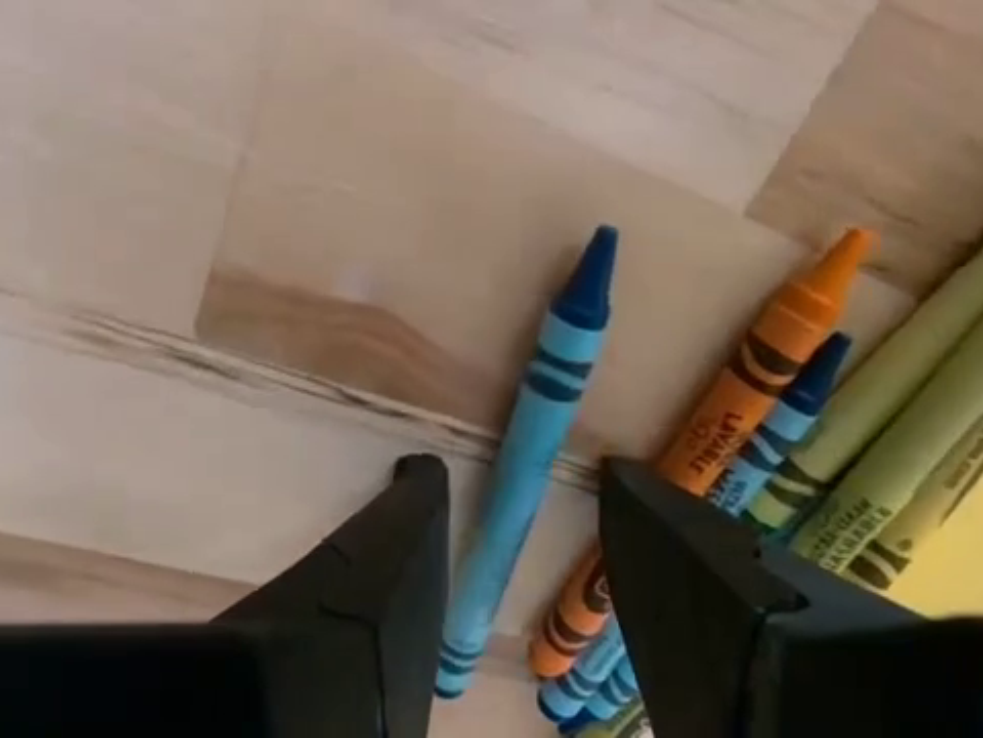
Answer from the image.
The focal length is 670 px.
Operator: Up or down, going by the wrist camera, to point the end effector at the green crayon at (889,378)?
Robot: Up
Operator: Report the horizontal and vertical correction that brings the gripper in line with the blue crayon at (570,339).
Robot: Right by 0.004 meters / up by 0.028 meters
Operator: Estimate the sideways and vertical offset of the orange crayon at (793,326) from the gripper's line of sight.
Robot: Right by 0.036 meters / up by 0.028 meters
